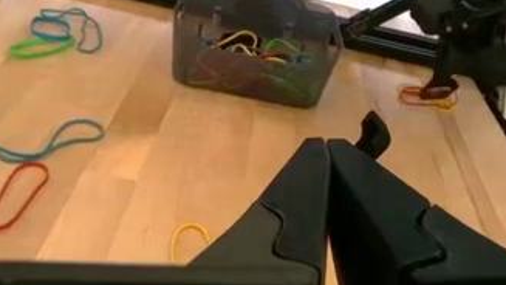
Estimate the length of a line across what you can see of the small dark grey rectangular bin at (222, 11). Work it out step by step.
Actual size ≈ 18.2 cm
Edges: (174, 28), (336, 61)
Size in the image = √((336 − 174)² + (61 − 28)²) = 165 px
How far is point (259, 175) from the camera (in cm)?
47.6
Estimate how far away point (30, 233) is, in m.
0.366
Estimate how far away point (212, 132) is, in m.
0.517
